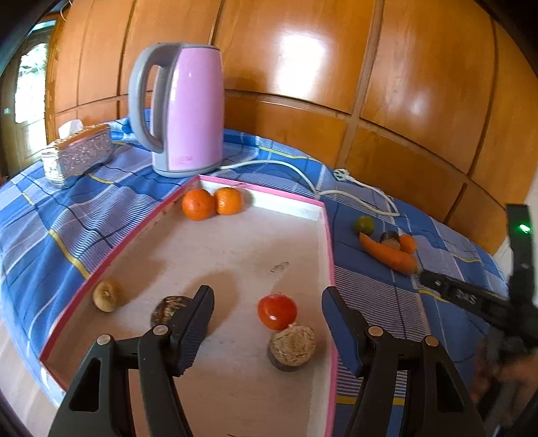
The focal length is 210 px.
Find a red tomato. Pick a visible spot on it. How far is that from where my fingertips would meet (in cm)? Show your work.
Where the fingertips would meet: pixel (267, 288), depth ≈ 13.1 cm
Red tomato: pixel (277, 310), depth ≈ 14.3 cm
Ahead = object depth − fingertip depth = 14.3 − 13.1 = 1.2 cm
Right of the fingertips ≈ 0.8 cm
Down from the fingertips ≈ 2.1 cm
Distance = √(ahead² + right² + down²) = √(1.2² + 0.8² + 2.1²) = 2.5 cm
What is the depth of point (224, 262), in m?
0.201
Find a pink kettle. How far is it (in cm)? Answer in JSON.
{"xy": [184, 140], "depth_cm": 29.6}
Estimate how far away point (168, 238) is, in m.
0.209
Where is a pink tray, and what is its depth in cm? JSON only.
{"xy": [253, 254], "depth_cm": 21.8}
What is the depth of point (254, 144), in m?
0.471
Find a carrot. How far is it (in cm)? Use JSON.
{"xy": [400, 261], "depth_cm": 24.0}
